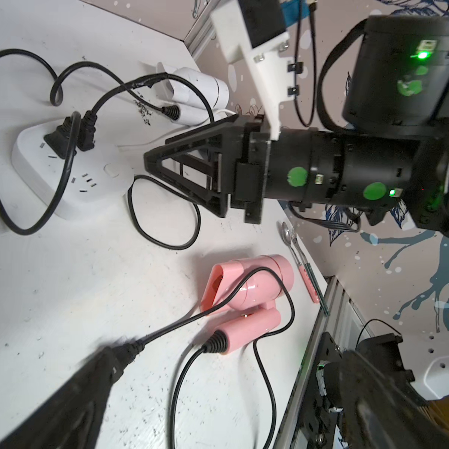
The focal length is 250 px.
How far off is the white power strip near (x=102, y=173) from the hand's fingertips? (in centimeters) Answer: 25.3 cm
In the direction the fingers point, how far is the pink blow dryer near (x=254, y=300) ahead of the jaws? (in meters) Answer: 0.201 m
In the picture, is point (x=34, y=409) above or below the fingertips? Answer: below
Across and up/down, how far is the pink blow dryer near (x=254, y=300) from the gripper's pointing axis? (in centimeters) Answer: 4.2 cm to the right / 16.2 cm down
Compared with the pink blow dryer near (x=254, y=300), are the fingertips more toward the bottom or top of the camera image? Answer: bottom
